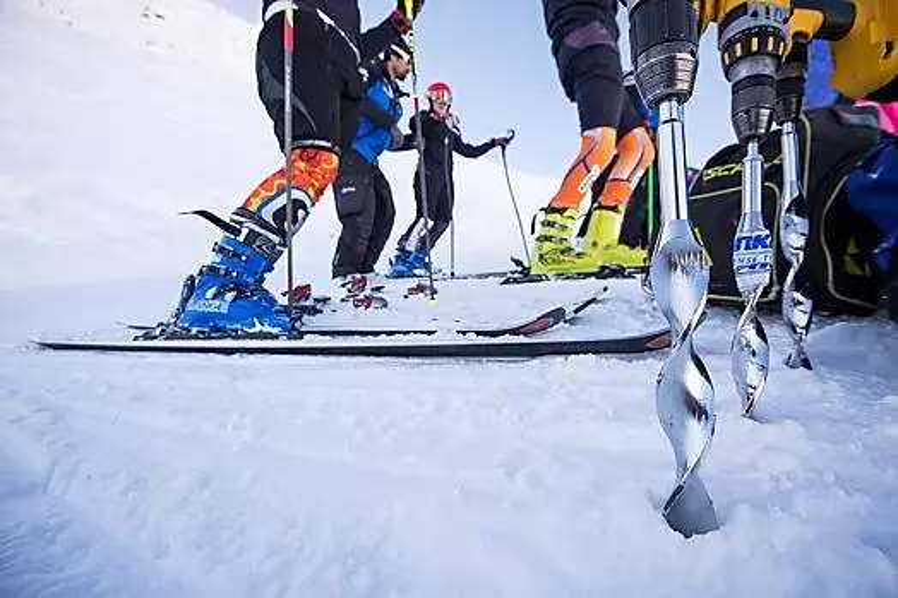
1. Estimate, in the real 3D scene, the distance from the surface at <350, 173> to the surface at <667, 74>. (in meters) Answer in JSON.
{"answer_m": 2.9}
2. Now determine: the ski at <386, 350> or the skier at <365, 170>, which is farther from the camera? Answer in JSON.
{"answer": "skier"}
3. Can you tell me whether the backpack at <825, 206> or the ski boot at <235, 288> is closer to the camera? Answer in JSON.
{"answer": "backpack"}
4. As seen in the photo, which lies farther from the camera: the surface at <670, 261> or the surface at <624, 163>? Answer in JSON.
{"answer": "surface at <624, 163>"}
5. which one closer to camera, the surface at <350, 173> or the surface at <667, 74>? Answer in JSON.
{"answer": "surface at <667, 74>"}
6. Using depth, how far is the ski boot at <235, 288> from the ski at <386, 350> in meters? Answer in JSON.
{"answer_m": 0.6}
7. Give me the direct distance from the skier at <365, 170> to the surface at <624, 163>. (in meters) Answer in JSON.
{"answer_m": 1.5}
